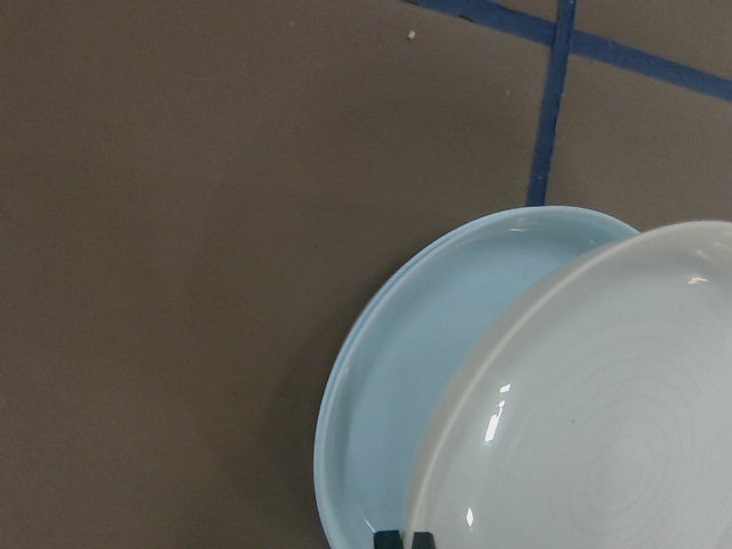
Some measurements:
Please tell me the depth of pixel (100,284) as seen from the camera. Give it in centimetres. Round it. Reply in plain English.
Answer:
Pixel (100,284) appears at a camera distance of 17cm.
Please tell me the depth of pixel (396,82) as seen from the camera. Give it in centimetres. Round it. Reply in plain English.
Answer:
Pixel (396,82) appears at a camera distance of 20cm.
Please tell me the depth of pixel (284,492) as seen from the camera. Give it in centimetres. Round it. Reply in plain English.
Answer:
Pixel (284,492) appears at a camera distance of 21cm.
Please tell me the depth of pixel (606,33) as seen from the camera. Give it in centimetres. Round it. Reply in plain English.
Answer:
Pixel (606,33) appears at a camera distance of 23cm.
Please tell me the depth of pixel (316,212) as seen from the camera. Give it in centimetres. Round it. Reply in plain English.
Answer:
Pixel (316,212) appears at a camera distance of 20cm.
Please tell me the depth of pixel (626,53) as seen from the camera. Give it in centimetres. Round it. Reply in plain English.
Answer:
Pixel (626,53) appears at a camera distance of 23cm.
